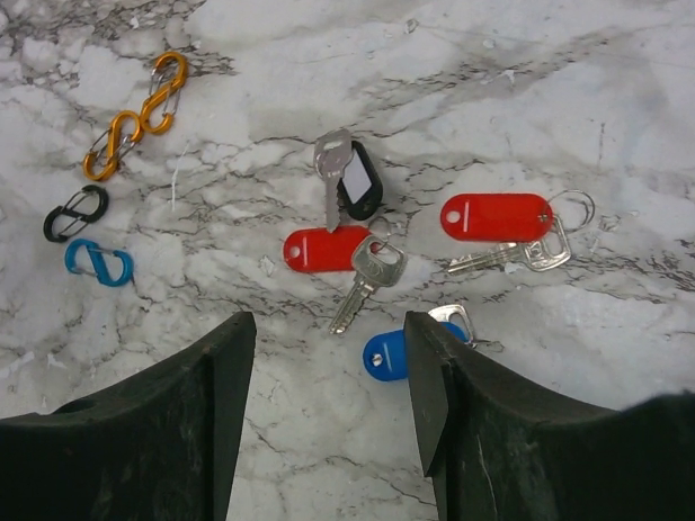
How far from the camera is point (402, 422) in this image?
20.4cm

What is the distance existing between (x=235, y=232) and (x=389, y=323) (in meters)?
0.099

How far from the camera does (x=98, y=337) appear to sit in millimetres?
265

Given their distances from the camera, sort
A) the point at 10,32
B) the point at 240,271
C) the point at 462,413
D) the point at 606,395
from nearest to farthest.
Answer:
the point at 462,413, the point at 606,395, the point at 240,271, the point at 10,32

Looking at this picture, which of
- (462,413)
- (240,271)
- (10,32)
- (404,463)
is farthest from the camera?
(10,32)

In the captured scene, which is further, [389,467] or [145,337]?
[145,337]

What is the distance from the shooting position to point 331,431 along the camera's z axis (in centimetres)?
21.4

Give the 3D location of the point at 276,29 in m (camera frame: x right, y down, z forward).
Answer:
(-0.041, -0.132, 0.253)

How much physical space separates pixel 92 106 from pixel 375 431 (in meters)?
0.269

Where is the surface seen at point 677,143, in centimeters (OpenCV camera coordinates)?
(13.9, -4.9, 18.4)

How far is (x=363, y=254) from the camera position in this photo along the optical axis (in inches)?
8.51

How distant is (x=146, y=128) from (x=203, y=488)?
9.19 inches

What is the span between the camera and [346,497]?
20.8 cm

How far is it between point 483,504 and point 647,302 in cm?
15.1

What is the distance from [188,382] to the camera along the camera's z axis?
0.288 ft

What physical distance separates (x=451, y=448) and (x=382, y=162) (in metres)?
0.160

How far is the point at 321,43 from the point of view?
0.243 m

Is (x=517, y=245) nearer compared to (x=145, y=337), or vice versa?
(x=517, y=245)

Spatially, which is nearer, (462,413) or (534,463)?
(534,463)

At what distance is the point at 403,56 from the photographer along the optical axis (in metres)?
0.227

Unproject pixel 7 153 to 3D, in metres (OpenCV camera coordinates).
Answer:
(-0.240, -0.075, 0.310)

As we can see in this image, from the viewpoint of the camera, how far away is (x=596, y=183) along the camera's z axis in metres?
0.192

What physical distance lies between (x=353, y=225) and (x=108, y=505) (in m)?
0.172
